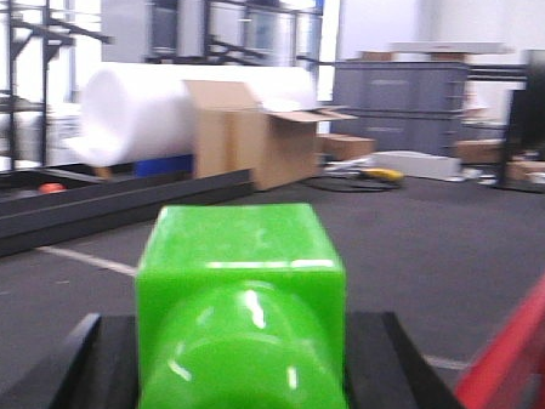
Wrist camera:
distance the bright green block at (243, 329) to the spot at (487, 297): 105.1 cm
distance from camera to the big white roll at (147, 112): 194.4 cm
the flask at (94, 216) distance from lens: can't see any flask
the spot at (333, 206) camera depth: 175.0 cm
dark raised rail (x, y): (39, 221)
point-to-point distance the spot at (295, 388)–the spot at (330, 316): 1.7 cm
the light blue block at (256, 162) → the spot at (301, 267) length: not found
